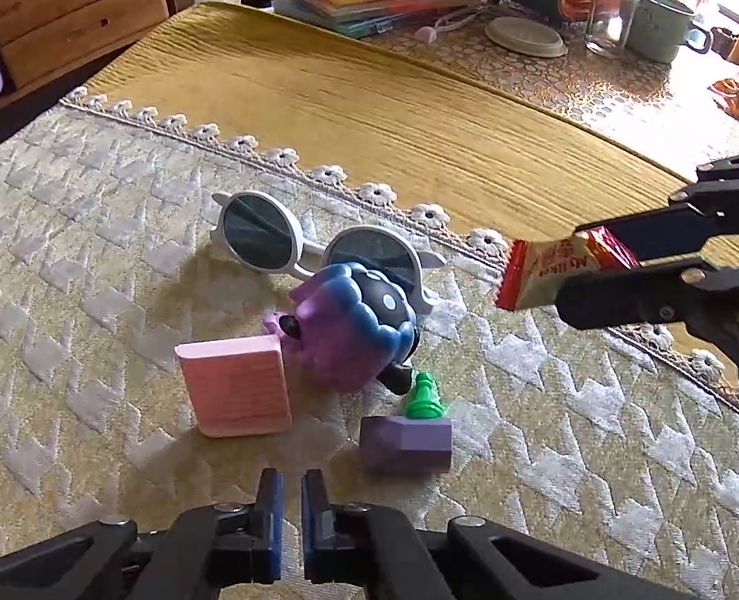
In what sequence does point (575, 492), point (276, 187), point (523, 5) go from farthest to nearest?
point (523, 5)
point (276, 187)
point (575, 492)

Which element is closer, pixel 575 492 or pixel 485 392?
pixel 575 492

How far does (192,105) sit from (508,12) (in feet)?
1.22

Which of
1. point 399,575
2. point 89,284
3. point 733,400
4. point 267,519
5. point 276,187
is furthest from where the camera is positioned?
point 276,187

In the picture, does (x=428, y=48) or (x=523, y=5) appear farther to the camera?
(x=523, y=5)

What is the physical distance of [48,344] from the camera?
9.18 inches

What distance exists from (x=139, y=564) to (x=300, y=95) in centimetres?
36.5

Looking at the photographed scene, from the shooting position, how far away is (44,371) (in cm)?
22.3

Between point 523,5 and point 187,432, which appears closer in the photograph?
point 187,432

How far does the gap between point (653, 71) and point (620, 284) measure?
1.565 feet

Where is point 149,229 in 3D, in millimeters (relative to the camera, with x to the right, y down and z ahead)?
(-127, -44, 285)

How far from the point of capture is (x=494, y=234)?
283mm

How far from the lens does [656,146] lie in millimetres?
367

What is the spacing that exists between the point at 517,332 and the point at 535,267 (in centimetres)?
8.3

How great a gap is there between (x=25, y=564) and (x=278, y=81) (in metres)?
0.40

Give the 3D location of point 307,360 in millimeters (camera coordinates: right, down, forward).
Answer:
(-24, 23, 200)

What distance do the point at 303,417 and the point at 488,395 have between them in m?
0.08

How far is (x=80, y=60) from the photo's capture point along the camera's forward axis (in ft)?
3.90

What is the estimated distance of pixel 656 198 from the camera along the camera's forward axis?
0.32 meters

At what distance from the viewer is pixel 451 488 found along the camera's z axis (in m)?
0.20

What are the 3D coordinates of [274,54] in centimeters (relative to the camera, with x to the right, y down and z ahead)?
(-7.7, -22.3, 42.8)

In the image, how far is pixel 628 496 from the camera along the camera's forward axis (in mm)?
194

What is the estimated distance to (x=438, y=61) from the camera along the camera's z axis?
16.95 inches
